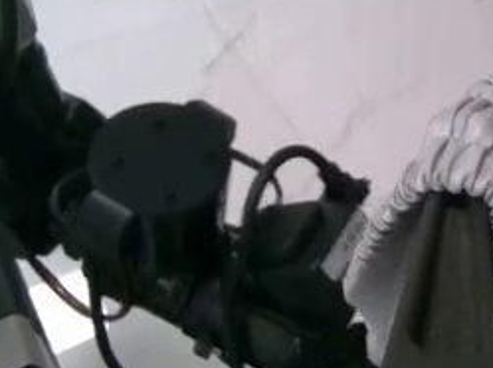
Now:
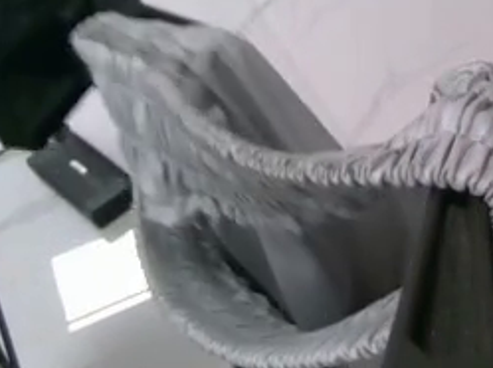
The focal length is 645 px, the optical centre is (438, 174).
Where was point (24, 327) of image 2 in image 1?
hidden
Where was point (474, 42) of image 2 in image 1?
[438, 72]
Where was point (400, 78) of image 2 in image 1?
[370, 105]
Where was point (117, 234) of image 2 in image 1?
hidden
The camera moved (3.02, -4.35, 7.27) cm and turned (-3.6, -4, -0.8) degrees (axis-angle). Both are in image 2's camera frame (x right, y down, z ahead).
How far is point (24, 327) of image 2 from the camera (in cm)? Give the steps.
Match in image 1: hidden, so can't triangulate
Estimated depth ≈ 104.1 cm
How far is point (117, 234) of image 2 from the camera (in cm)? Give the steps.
Match in image 1: hidden, so can't triangulate
Estimated depth ≈ 114.2 cm
